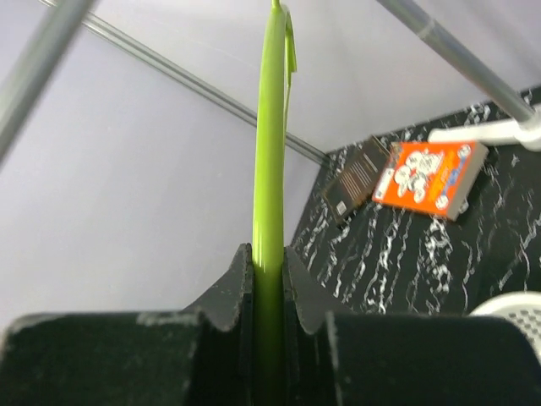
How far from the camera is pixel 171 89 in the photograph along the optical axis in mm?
894

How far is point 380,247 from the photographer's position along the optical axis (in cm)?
65.8

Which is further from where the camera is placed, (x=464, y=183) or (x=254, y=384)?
(x=464, y=183)

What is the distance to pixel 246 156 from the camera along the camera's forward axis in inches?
38.48

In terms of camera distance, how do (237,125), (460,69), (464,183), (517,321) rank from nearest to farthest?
(517,321)
(460,69)
(464,183)
(237,125)

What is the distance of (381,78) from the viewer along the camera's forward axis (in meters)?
0.631

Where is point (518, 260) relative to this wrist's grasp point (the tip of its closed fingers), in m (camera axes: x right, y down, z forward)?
(0.322, 0.050, 0.278)

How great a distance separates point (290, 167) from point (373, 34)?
0.536 meters

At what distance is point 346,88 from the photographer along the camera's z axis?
702 millimetres

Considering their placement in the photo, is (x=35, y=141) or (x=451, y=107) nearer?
(x=451, y=107)

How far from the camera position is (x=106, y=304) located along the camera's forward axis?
818mm

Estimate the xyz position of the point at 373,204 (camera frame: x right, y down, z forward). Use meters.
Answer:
(0.222, -0.005, 0.739)

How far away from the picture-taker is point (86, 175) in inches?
31.93

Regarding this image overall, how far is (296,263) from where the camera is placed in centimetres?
11.6

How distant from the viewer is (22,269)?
2.465 feet

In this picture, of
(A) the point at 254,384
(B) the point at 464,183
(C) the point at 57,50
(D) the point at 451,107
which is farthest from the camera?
(D) the point at 451,107

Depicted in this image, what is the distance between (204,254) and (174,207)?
15.2 centimetres

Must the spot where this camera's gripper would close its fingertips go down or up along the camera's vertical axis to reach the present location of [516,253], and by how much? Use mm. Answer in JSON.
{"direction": "down", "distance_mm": 43}

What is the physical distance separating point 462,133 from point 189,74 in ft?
2.223

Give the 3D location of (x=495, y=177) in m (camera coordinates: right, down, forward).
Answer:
(0.344, -0.046, 0.508)

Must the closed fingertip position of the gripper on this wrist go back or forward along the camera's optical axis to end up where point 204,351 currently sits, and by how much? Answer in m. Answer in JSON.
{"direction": "back", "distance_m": 0.106}

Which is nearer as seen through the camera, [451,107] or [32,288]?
[451,107]

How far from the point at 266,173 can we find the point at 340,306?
2.38 inches

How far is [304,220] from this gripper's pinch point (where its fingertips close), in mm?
840

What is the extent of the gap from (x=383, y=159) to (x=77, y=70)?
773 mm

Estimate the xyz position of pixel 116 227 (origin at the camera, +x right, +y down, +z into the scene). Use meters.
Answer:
(-0.399, 0.054, 0.833)

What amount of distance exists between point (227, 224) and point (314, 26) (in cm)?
56.4
